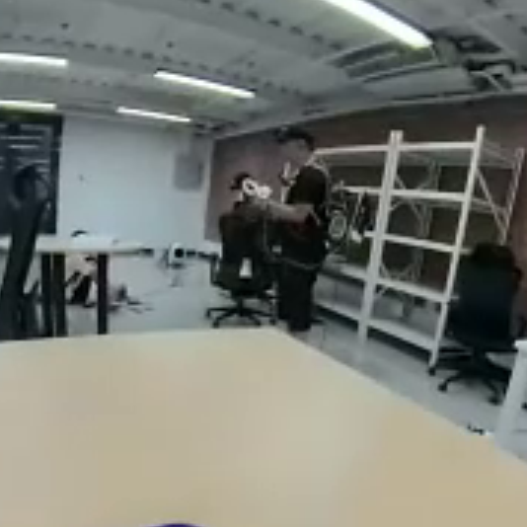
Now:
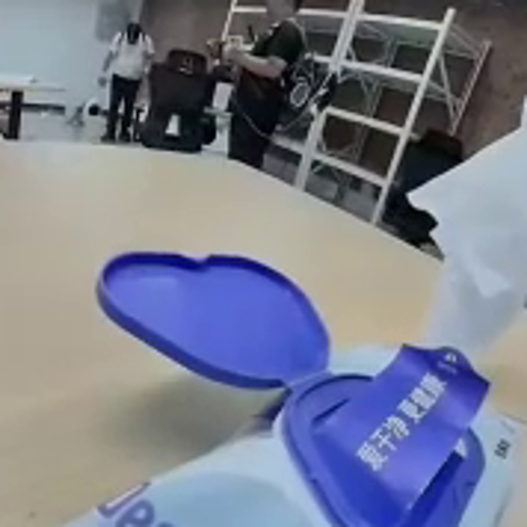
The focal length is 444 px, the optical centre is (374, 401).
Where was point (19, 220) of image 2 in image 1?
[64, 438]
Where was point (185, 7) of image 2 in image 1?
[249, 153]
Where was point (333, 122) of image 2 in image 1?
[390, 247]
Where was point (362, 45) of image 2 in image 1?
[408, 172]
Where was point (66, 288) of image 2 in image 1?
[86, 511]
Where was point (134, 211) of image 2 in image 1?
[157, 417]
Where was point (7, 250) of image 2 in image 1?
[50, 472]
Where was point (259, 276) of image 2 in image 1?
out of view
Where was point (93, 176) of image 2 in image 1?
[134, 375]
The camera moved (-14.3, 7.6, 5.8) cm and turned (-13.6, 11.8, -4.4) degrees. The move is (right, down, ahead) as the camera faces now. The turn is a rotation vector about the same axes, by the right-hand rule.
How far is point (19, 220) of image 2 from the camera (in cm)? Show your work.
Same point in image 1: (64, 438)
Lens distortion: too large to triangulate
Depth ≈ 33.5 cm
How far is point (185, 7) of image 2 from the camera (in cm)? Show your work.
Same point in image 1: (249, 153)
Lens distortion: too large to triangulate
Depth ≈ 457.7 cm
